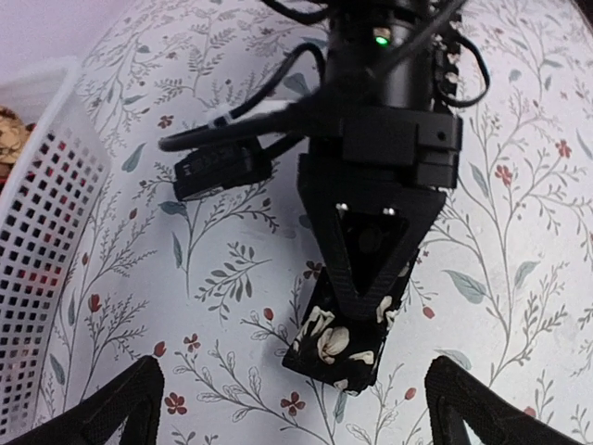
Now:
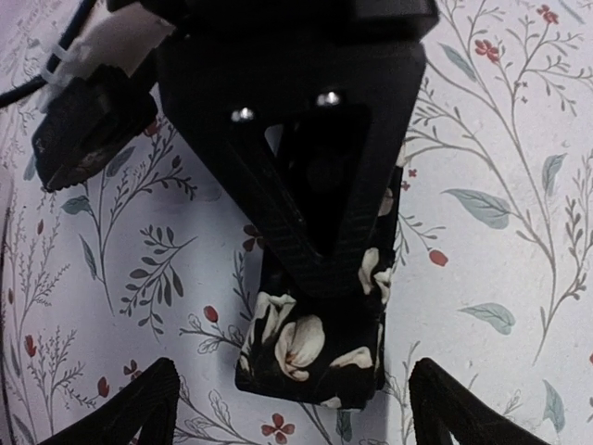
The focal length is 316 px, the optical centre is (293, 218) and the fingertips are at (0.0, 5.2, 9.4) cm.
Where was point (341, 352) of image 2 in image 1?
[357, 351]
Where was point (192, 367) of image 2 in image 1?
[243, 347]
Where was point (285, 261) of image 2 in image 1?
[337, 291]
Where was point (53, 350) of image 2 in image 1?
[119, 312]
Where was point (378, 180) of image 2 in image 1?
[403, 258]
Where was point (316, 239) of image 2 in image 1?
[357, 281]
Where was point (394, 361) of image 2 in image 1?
[383, 372]
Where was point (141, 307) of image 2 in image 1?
[214, 297]
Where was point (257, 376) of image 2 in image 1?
[301, 356]
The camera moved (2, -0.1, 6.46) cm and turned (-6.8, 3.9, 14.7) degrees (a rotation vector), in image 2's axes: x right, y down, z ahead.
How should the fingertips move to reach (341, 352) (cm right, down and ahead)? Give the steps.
Match in image 1: (357, 351)
Lens distortion: too large to triangulate
Estimated depth ≈ 8.9 cm
Right of the camera ≈ 1.4 cm
Down from the camera ≈ 4.0 cm
Offset = (right, down, depth) - fingertips = (1.4, 4.0, 8.9) - (0.0, 5.2, 9.4) = (1.4, -1.2, -0.5) cm
Is that point where the fingertips would close? maybe
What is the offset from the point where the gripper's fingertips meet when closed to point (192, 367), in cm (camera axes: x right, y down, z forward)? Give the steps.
Match in image 1: (243, 347)
Lens distortion: too large to triangulate
Estimated depth ≈ 12.5 cm
Right of the camera ≈ -4.5 cm
Down from the camera ≈ 6.6 cm
Offset = (right, down, depth) - fingertips = (-4.5, 6.6, 12.5) - (0.0, 5.2, 9.4) = (-4.5, 1.4, 3.1) cm
Is that point where the fingertips would close? no
